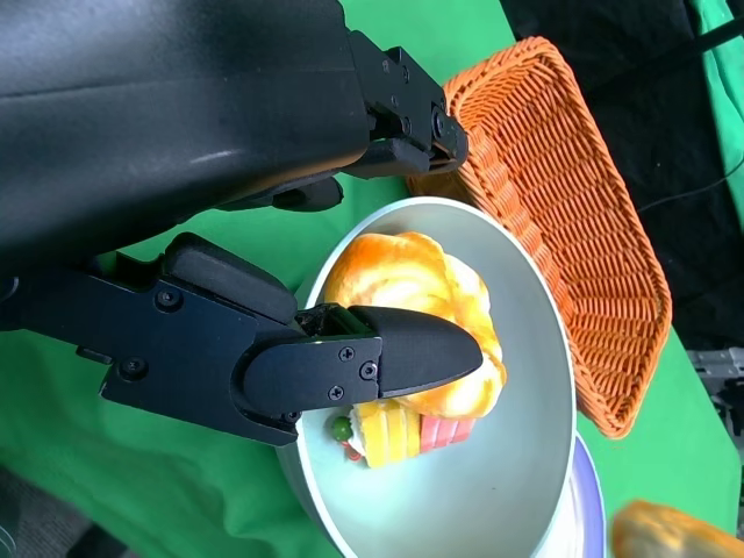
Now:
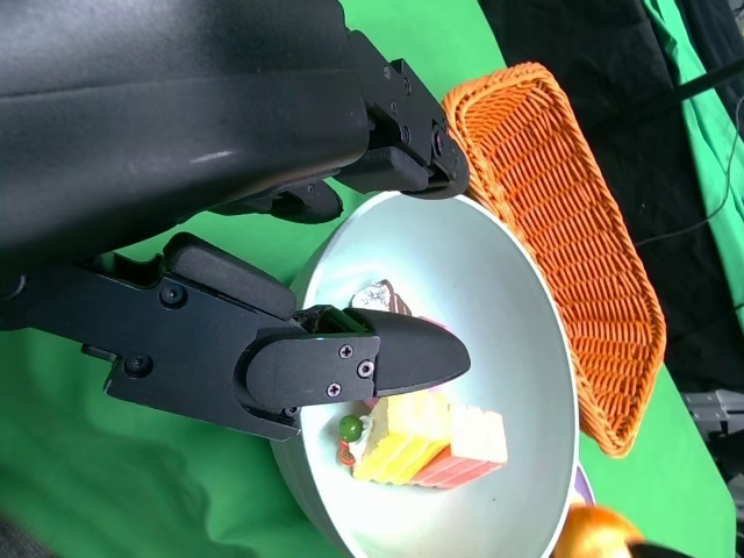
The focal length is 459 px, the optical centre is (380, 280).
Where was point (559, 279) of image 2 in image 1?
[564, 257]
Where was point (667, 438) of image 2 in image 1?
[675, 404]
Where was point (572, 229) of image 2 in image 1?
[577, 207]
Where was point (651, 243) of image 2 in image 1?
[666, 203]
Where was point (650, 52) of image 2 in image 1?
[669, 2]
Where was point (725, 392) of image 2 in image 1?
[739, 350]
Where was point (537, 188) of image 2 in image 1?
[541, 167]
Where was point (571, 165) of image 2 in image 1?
[576, 142]
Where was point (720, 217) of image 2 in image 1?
[738, 175]
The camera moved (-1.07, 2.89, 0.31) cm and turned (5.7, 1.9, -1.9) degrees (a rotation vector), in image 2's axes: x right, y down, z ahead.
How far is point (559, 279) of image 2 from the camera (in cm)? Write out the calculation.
Match in image 1: (564, 257)
Lens distortion: small
Without the rotation = (564, 257) rotated by (-5.7, -1.9, 1.9) degrees = (547, 308)
Shift in y = 308 - 279 = 29 px
Pixels from centre = 308 - 280 = 28 px
Depth = (focal length * move down - pixels from centre * move ahead) / shift = (459 * 2.89 - 28 * 0.31) / 29 = (1326.51 - 8.68) / 29 = 1317.83 / 29 = 45.4 cm
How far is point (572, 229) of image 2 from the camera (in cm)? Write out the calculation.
Match in image 1: (577, 207)
Lens distortion: small
Without the rotation = (577, 207) rotated by (-5.7, -1.9, 1.9) degrees = (559, 260)
Shift in y = 260 - 229 = 31 px
Pixels from centre = 260 - 280 = -20 px
Depth = (focal length * move down - pixels from centre * move ahead) / shift = (459 * 2.89 - (-20) * 0.31) / 31 = (1326.51 - (-6.2)) / 31 = 1332.71 / 31 = 43.0 cm
